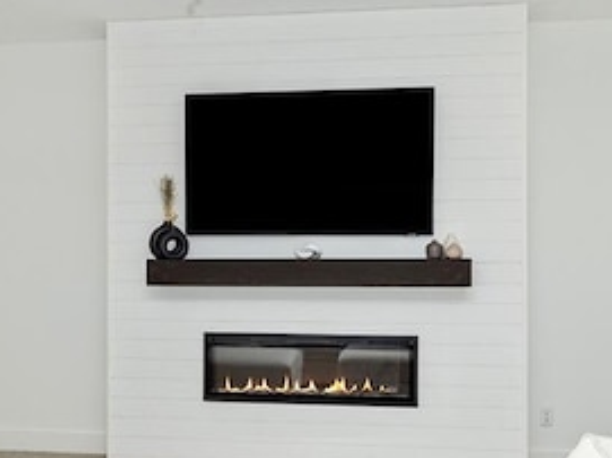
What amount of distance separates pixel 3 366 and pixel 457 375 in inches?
112

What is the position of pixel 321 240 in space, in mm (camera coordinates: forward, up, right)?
(4314, -69, 87)

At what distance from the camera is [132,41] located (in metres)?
4.45

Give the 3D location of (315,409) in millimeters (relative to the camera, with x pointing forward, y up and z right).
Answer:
(4269, -1029, 49)

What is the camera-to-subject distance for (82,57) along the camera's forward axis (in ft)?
15.7

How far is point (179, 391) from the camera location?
434 cm

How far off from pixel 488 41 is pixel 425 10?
386 millimetres

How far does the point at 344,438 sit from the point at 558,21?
269 cm

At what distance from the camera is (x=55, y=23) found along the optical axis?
444 centimetres

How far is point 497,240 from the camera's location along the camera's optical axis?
419 centimetres

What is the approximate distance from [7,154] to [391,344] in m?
2.71

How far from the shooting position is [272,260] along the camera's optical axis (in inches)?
165

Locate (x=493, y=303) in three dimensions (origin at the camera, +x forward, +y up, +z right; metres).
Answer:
(4.18, -0.41, 1.03)

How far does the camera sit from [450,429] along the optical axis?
4163mm

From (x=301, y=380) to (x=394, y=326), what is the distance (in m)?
0.62

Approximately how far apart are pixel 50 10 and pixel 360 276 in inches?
88.0

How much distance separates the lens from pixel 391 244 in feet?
14.0

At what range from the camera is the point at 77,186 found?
4.78 m
